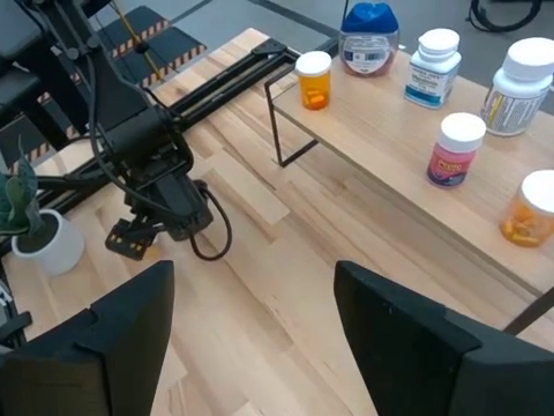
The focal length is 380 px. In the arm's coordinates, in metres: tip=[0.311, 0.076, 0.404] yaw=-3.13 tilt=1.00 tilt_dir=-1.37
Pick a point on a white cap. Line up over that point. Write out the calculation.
White cap: pixel (534, 53)
Spot straight below the gripper: below the picture
Error right in the picture: about 0.247 m
Error up in the picture: about 0.277 m
Picture right, in the arm's axes = (cos(yaw), sin(yaw)) = (cos(-3.13), sin(-3.13)) = (-1.000, -0.012)
Picture up, in the arm's axes = (-sin(yaw), cos(yaw)) = (0.012, -1.000)
Move = error right * picture right + error up * picture up = 0.247 * (-1.000, -0.012) + 0.277 * (0.012, -1.000) = (-0.244, -0.280) m
Goal = tip + move = (0.311, 0.076) + (-0.244, -0.280) = (0.067, -0.204) m
Distance to move = sqrt((-0.244)^2 + (-0.280)^2) = 0.371 m
Lined up already (within 0.02 m)? 0.371 >= 0.02, so no
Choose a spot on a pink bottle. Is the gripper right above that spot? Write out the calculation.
Pink bottle: pixel (463, 126)
Spot straight below the gripper: below the picture
Error right in the picture: about 0.173 m
Error up in the picture: about 0.224 m
Picture right, in the arm's axes = (cos(yaw), sin(yaw)) = (cos(-3.13), sin(-3.13)) = (-1.000, -0.012)
Picture up, in the arm's axes = (-sin(yaw), cos(yaw)) = (0.012, -1.000)
Move = error right * picture right + error up * picture up = 0.173 * (-1.000, -0.012) + 0.224 * (0.012, -1.000) = (-0.170, -0.226) m
Goal = tip + move = (0.311, 0.076) + (-0.170, -0.226) = (0.141, -0.150) m
Distance to move = sqrt((-0.170)^2 + (-0.226)^2) = 0.283 m
Lined up (within 0.02 m)? 0.283 >= 0.02, so no
